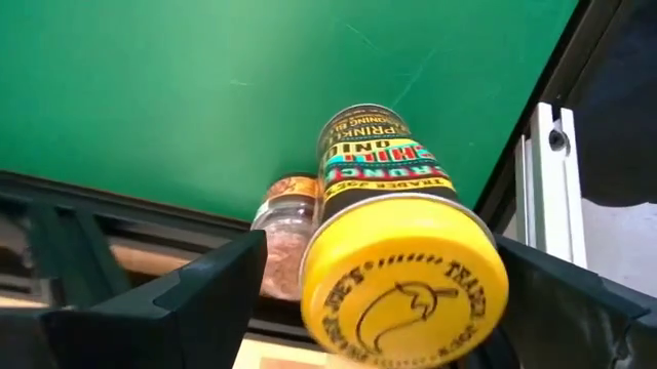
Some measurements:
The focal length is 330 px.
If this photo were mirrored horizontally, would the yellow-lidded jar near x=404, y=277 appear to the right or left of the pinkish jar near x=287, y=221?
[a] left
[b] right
a
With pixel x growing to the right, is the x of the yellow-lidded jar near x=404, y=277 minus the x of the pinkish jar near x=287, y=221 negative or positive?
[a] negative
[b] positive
b
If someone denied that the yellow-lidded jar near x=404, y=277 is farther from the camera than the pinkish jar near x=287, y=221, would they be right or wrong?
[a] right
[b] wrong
a
